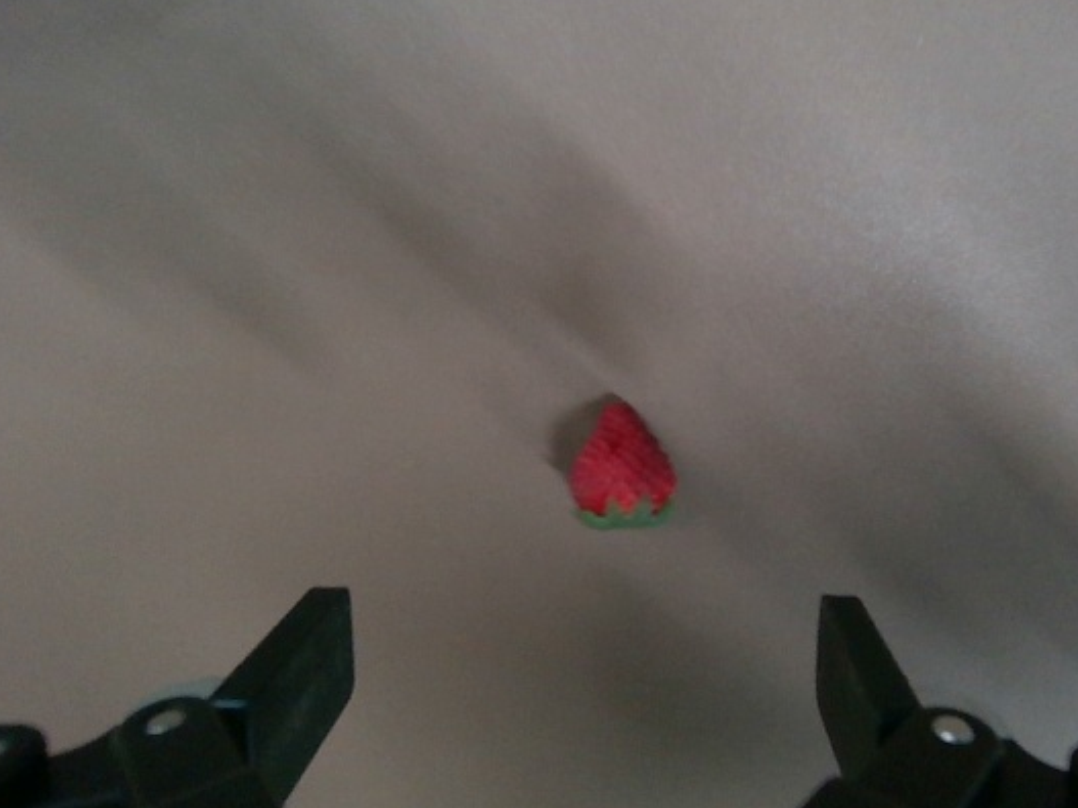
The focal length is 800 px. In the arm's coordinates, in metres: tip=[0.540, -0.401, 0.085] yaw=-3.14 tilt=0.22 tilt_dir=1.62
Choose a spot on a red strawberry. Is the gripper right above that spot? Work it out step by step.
Red strawberry: pixel (622, 475)
Where the gripper would land: (597, 489)
Gap right in the picture ≈ 0.007 m
Gap up in the picture ≈ 0.004 m
Picture right, in the arm's axes = (cos(yaw), sin(yaw)) = (cos(-3.14), sin(-3.14)) = (-1.000, -0.002)
Picture up, in the arm's axes = (-sin(yaw), cos(yaw)) = (0.002, -1.000)
Move = gap right × picture right + gap up × picture up = 0.007 × (-1.000, -0.002) + 0.004 × (0.002, -1.000) = (-0.007, -0.004) m
Target = tip + move = (0.540, -0.401) + (-0.007, -0.004) = (0.533, -0.405) m
Distance to move = √((-0.007)² + (-0.004)²) = 0.008 m
Lined up (within 0.02 m)? 0.008 < 0.02, so yes
